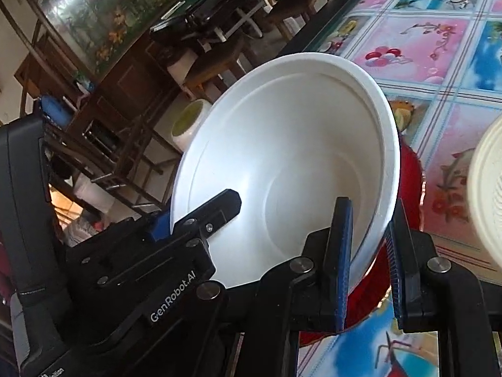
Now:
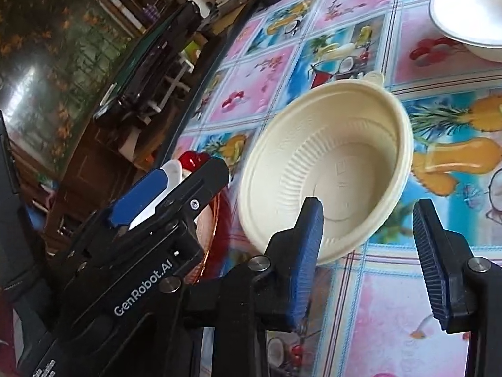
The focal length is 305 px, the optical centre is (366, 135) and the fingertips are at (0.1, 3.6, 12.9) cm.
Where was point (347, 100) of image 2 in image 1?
out of view
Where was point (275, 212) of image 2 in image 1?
[492, 212]
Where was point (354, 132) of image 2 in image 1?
out of view
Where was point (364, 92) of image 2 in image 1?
out of view
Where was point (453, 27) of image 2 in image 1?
out of view
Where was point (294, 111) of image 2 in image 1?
out of view
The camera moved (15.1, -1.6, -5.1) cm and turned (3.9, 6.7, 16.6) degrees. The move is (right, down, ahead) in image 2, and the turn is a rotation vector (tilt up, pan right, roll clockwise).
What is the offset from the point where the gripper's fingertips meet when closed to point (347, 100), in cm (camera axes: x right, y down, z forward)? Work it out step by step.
Match in image 1: out of view, so can't triangulate
Depth ≈ 24.4 cm
Right of the camera = (x - centre x) * depth / focal length = (347 - 366) * 24.4 / 305 = -1.5 cm
Down from the camera = (y - centre y) * depth / focal length = (100 - 135) * 24.4 / 305 = -2.8 cm
From the fingertips = (right, down, depth) - fingertips = (-1.5, -2.8, 24.4) - (0.1, 3.6, 12.9) = (-1.6, -6.4, 11.5) cm
Is that point where the fingertips would close? no
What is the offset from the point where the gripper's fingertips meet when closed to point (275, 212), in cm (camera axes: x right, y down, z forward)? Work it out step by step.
Match in image 1: (492, 212)
Lens distortion: too large to triangulate
Depth ≈ 23.4 cm
Right of the camera ≈ -7.4 cm
Down from the camera ≈ 6.3 cm
From the fingertips = (right, down, depth) - fingertips = (-7.4, 6.3, 23.4) - (0.1, 3.6, 12.9) = (-7.5, 2.7, 10.5) cm
Is that point where the fingertips would close? no
